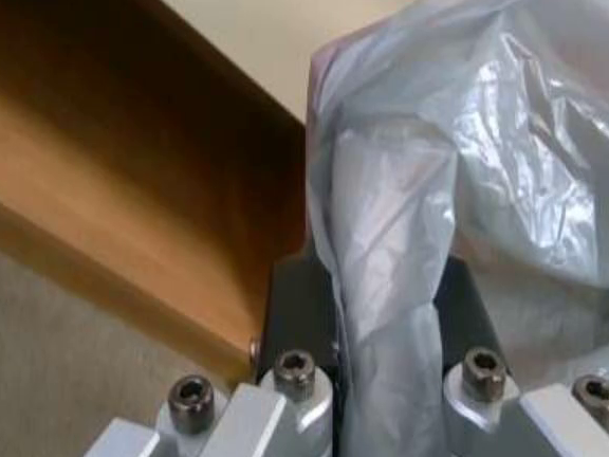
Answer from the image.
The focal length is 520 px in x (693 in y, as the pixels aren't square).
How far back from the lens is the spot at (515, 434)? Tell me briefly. About 3.2 inches.
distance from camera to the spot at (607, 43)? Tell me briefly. Roughly 5.0 inches from the viewpoint.
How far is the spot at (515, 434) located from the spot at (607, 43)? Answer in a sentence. It comes to 3.3 inches.
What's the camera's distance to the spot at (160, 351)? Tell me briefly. Approximately 20.7 inches.
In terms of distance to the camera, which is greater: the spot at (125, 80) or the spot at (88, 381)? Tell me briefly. The spot at (125, 80), by depth.
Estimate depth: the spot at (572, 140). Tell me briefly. 5.1 inches.
